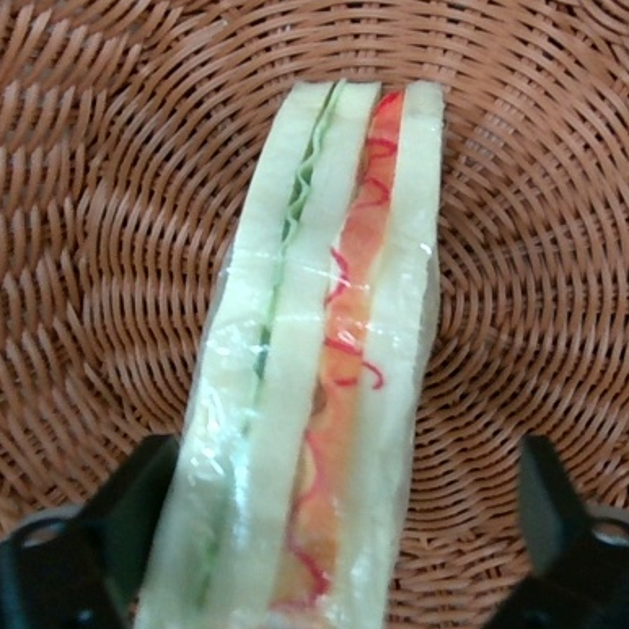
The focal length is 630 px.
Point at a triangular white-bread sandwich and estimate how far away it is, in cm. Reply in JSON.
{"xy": [318, 367], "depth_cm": 13.8}
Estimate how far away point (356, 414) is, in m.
0.14
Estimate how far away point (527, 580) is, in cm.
8.9
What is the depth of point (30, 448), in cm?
21.7
